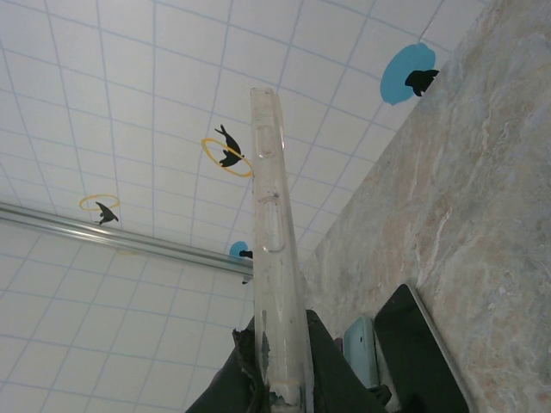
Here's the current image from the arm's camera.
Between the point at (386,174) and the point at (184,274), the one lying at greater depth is the point at (184,274).
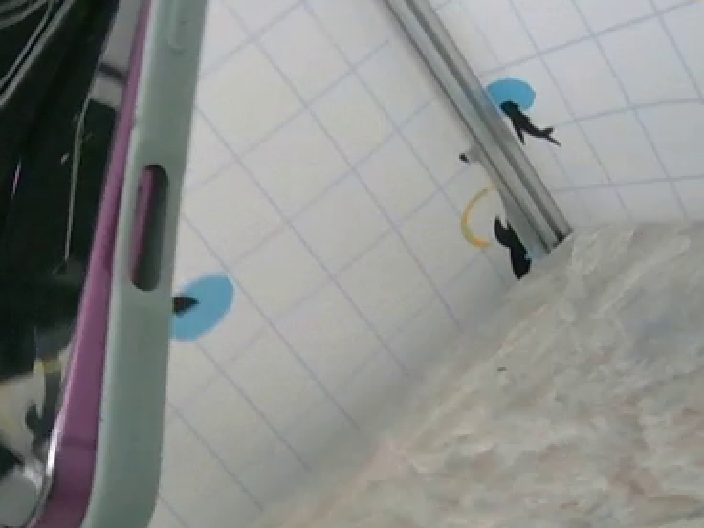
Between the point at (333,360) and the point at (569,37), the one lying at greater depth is the point at (333,360).
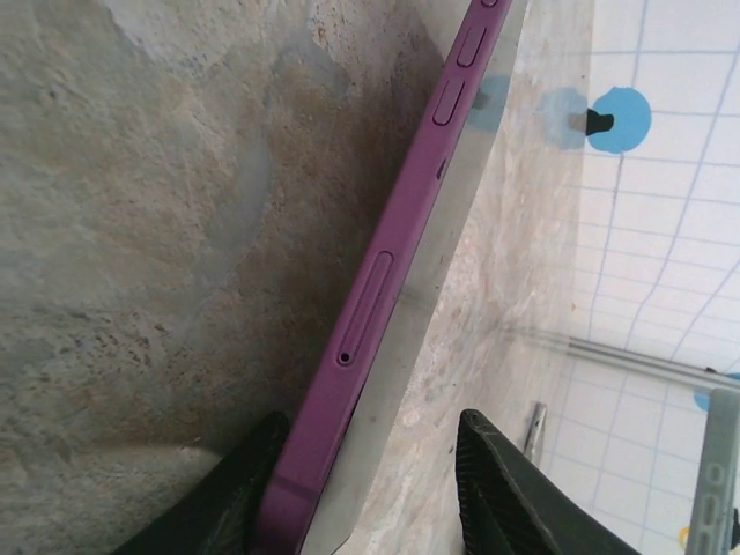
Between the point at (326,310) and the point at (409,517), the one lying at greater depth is the point at (409,517).
